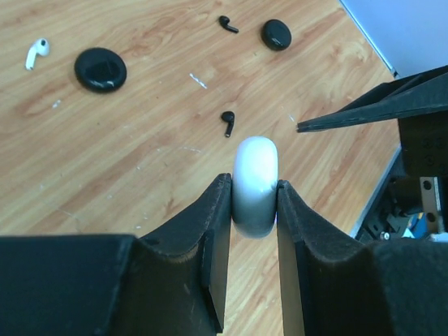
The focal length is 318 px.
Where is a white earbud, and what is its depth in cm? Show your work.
Pixel: (37, 52)
Edges: (25, 64), (48, 41)
Apparent size = √((48 − 25)² + (64 − 41)²) = 33 px
True size ≈ 3.0 cm
Depth = focal length × true size ÷ apparent size = 318 × 3.0 ÷ 33 = 28.9 cm
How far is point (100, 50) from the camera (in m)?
0.32
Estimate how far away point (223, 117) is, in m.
0.39
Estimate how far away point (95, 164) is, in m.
0.30
